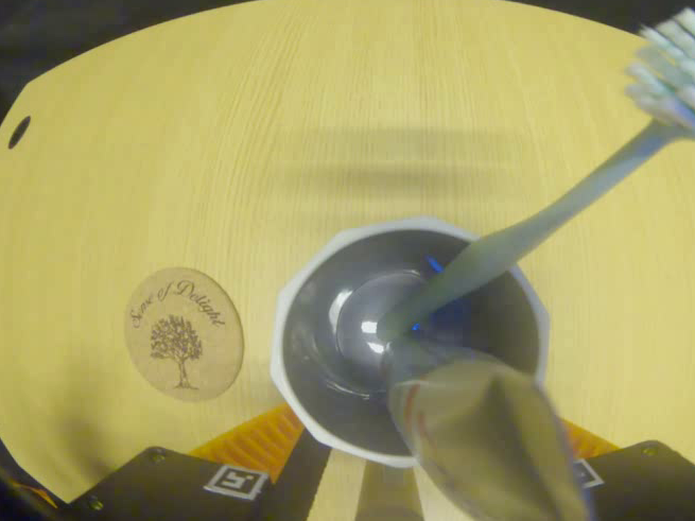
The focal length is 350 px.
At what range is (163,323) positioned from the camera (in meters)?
0.19

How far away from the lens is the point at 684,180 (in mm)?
165

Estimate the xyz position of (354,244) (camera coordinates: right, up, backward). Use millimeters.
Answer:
(2, 5, -97)

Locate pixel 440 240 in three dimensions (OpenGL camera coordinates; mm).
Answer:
(28, 7, -98)

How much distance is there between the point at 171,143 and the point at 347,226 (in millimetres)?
157

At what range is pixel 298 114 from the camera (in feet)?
0.68

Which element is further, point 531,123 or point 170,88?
point 170,88

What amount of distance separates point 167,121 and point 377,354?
0.809ft

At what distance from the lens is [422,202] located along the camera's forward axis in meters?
0.19

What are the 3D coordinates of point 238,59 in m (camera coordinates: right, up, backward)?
(-0.100, 0.185, -0.225)

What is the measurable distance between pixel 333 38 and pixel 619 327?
12.65 inches

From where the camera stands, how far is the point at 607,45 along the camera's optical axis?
0.642 feet

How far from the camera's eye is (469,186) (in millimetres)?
187

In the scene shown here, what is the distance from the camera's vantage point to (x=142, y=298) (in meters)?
0.20

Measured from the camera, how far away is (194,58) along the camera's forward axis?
0.766 ft

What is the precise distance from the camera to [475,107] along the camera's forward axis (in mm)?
195

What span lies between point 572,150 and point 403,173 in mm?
122

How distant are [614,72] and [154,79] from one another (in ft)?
1.42

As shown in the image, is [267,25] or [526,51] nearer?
[526,51]

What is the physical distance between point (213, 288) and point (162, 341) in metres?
0.06

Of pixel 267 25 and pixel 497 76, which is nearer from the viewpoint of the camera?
pixel 497 76
